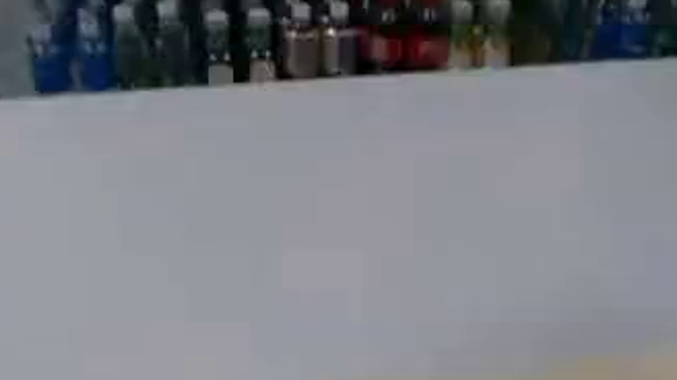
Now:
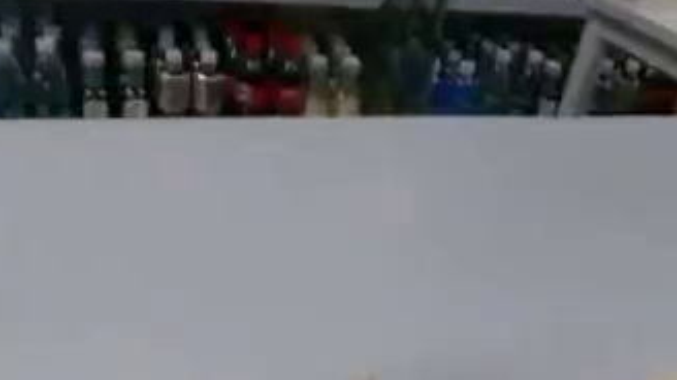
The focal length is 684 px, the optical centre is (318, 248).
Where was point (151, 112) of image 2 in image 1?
[278, 75]
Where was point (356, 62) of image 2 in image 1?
[505, 5]
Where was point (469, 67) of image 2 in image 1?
[640, 0]
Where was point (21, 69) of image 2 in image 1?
[144, 37]
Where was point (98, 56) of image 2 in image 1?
[221, 18]
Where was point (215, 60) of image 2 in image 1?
[346, 14]
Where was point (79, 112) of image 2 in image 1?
[204, 79]
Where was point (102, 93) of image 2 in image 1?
[226, 58]
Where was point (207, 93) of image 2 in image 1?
[338, 50]
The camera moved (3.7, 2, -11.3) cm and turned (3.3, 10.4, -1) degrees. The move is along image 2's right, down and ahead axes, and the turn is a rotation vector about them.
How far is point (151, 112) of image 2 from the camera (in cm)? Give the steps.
Same point in image 1: (278, 75)
Lens distortion: small
With the camera's turn undone = (278, 75) rotated by (-3.3, -10.4, 1) degrees = (155, 111)
Parallax in x = 155 − 151 = 4 px, too small to triangulate
Depth ≈ 133.8 cm
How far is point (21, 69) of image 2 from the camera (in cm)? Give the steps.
Same point in image 1: (144, 37)
Lens distortion: small
With the camera's turn undone = (144, 37) rotated by (-3.3, -10.4, 1) degrees = (12, 63)
Parallax in x = 12 − 21 = -9 px, too small to triangulate
Depth ≈ 121.1 cm
